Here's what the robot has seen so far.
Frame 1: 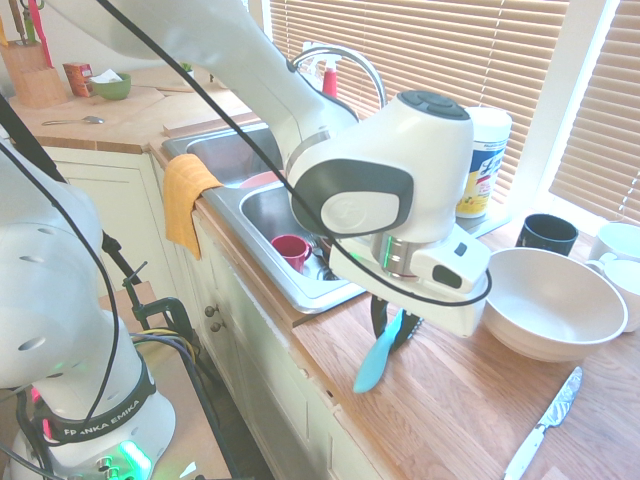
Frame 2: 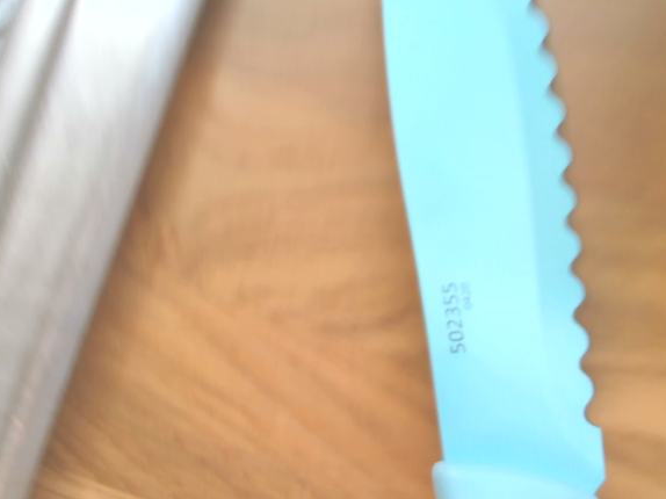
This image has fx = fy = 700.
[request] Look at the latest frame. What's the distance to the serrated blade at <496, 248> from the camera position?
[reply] It's roughly 6.0 inches from the lens.
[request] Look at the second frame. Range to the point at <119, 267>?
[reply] The depth is 6.7 inches.
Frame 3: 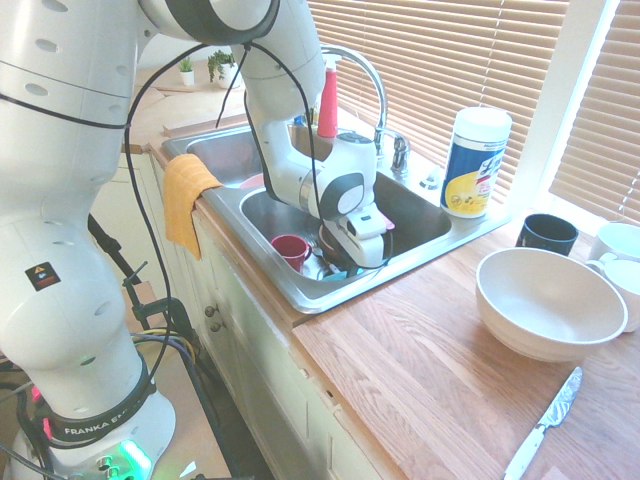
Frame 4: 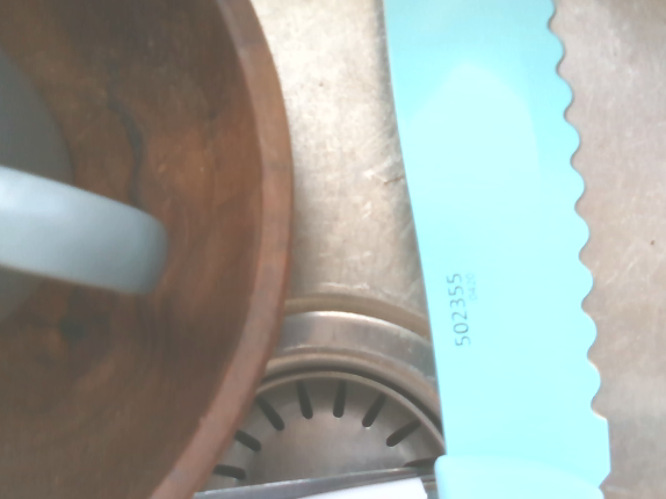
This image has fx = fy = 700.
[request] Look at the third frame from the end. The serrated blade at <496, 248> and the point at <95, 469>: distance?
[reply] It comes to 4.2 inches.
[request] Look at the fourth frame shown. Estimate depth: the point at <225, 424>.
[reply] Depth: 5.0 inches.
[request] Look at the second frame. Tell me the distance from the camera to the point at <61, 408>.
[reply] 6.7 inches from the camera.
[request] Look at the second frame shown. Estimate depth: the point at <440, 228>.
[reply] The camera is 6.1 inches from the point at <440, 228>.
